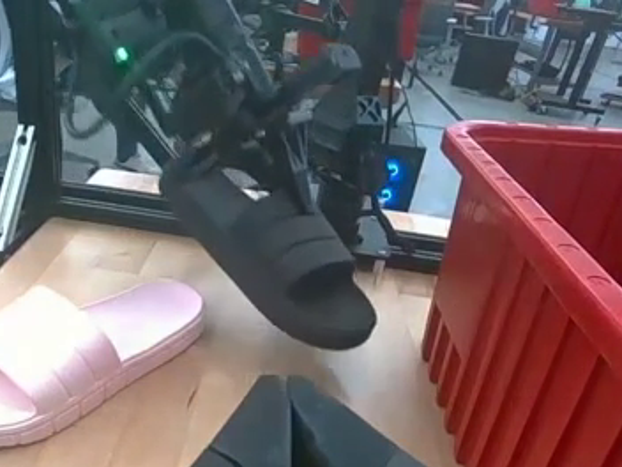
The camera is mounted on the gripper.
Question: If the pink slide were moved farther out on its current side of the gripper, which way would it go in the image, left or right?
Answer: left

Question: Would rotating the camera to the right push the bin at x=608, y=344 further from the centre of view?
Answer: no

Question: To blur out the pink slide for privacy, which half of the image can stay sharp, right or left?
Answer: right

